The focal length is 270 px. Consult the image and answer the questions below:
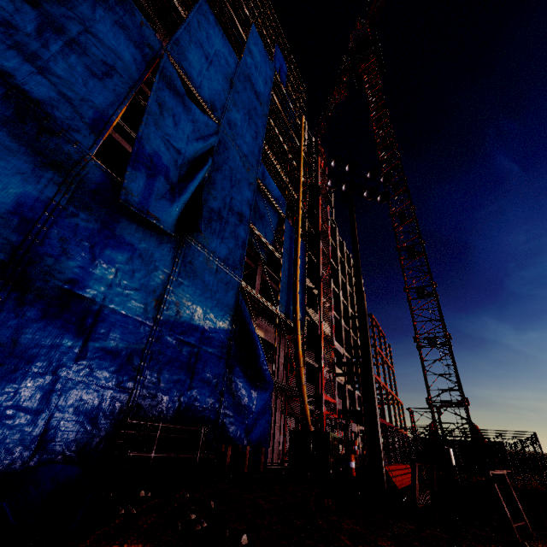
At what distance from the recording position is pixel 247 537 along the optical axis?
3482mm

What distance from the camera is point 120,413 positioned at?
7.51 metres

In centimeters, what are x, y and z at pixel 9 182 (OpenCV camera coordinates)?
(-619, -214, 643)

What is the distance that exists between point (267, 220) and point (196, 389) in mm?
12418

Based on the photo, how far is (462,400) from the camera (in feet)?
67.1

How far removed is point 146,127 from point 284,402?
58.2 ft

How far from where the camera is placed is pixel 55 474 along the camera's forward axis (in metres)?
4.82

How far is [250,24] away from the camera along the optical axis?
23953 mm

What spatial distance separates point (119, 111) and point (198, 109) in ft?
15.7

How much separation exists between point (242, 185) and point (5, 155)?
10963 mm

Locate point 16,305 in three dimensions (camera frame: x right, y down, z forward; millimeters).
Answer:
(-5708, 712, 6078)

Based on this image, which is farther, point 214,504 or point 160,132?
point 160,132

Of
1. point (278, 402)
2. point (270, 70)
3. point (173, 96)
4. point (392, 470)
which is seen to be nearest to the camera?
point (392, 470)

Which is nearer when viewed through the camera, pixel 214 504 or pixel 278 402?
pixel 214 504

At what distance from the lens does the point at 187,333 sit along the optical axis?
1020 cm

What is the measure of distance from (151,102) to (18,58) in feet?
13.5

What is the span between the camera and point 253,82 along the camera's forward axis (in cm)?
2106

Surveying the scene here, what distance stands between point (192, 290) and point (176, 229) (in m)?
2.45

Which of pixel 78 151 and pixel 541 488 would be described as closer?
pixel 78 151

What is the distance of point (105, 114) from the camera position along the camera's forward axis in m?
9.05

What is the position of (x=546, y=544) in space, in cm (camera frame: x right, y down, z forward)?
(420, 416, 420)

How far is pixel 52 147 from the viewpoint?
7.41 m

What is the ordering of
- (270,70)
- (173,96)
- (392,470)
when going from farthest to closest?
(270,70) → (173,96) → (392,470)
